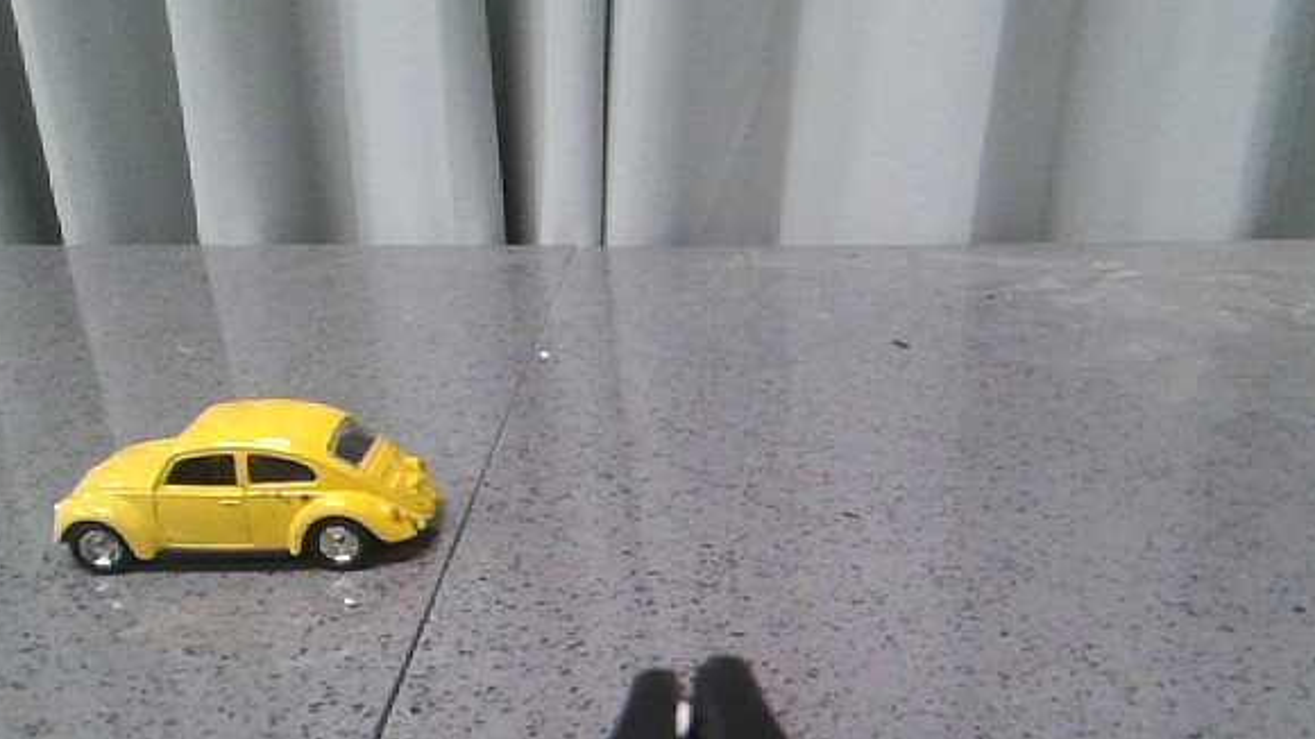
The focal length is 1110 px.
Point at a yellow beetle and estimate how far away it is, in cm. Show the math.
Position in the image: (248, 486)
Edge pixels: (245, 399), (247, 551)
Size in the image = sqrt((247 - 245)**2 + (551 - 399)**2) = 152 px
Real size ~ 4.8 cm
Distance from the camera = focal length * real size / size in the image = 1110 * 4.8 / 152 = 35.1 cm
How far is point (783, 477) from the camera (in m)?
0.382
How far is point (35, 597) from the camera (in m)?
0.316
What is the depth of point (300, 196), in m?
0.700
